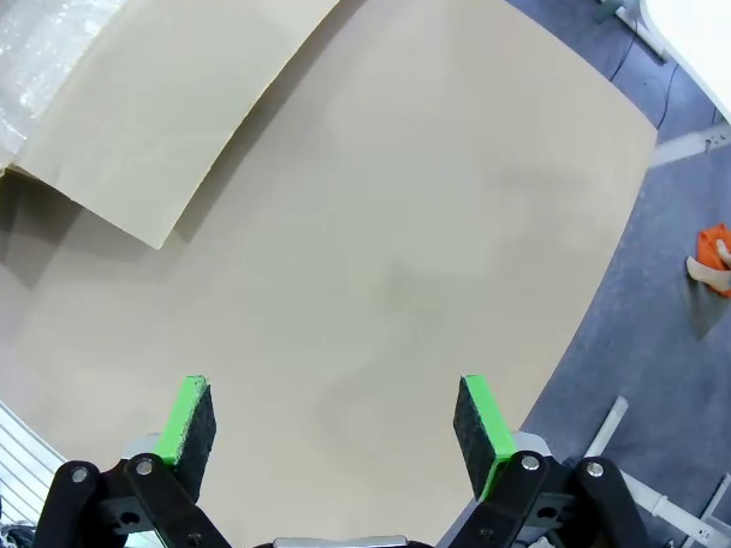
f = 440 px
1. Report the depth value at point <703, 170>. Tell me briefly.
54.0 inches, roughly.
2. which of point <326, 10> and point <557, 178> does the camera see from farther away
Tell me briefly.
Point <557, 178> lies farther out.
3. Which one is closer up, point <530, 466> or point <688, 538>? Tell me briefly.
Closer: point <530, 466>
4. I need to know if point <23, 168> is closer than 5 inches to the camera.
no
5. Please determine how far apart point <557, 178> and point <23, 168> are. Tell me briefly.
About 16.8 inches, straight-line.
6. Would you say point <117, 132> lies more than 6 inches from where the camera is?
yes
